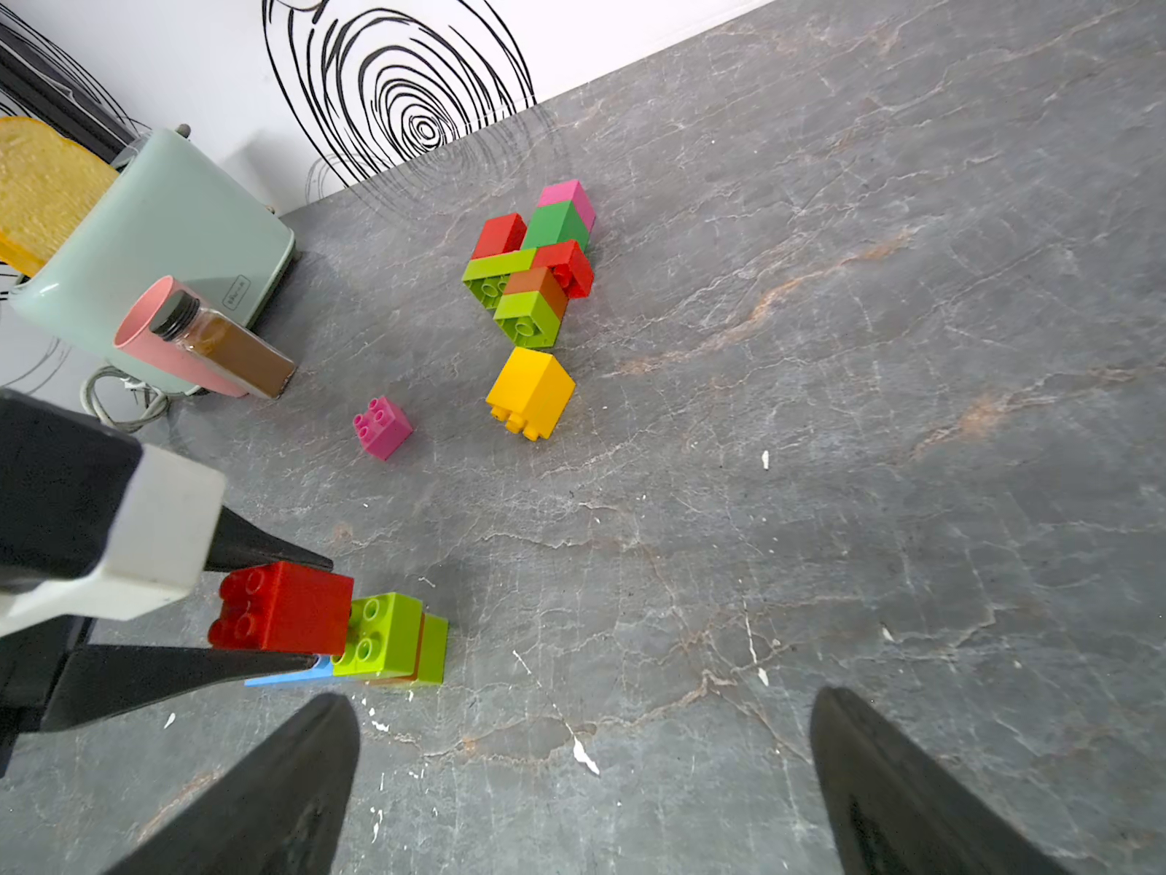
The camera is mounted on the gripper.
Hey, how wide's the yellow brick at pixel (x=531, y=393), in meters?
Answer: roughly 0.044 m
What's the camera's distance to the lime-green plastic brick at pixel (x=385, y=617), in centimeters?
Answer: roughly 22.5 cm
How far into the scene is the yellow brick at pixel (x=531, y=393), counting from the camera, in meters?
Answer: roughly 0.283 m
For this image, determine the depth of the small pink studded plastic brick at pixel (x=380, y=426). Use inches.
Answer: roughly 14.1 in
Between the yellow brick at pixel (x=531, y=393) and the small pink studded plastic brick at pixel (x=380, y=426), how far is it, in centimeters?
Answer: roughly 14.0 cm
